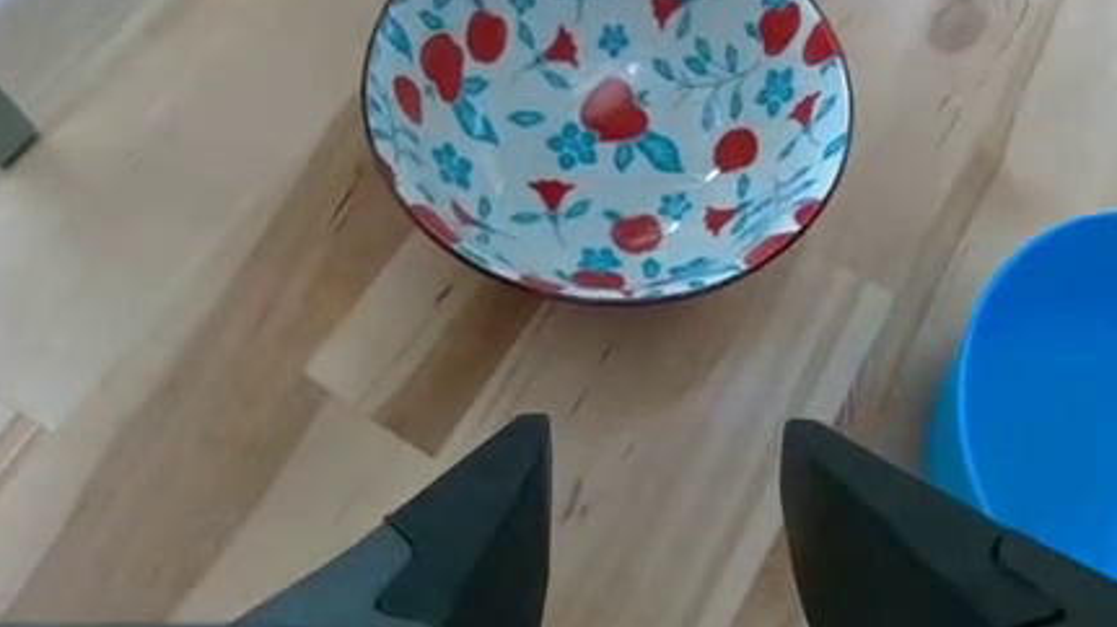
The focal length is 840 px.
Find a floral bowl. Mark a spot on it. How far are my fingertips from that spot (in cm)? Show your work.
Where the fingertips would meet: at (681, 462), depth ≈ 11.0 cm
Floral bowl: at (607, 91), depth ≈ 25.7 cm
Forward = object depth − fingertip depth = 25.7 − 11.0 = 14.7 cm
Right of the fingertips ≈ -0.9 cm
Down from the fingertips ≈ -8.8 cm
Total distance = √(forward² + right² + down²) = √(14.7² + (-0.9)² + (-8.8)²) = 17.2 cm
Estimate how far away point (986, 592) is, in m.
0.064
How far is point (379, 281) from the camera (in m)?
0.243
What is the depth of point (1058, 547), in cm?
22.9
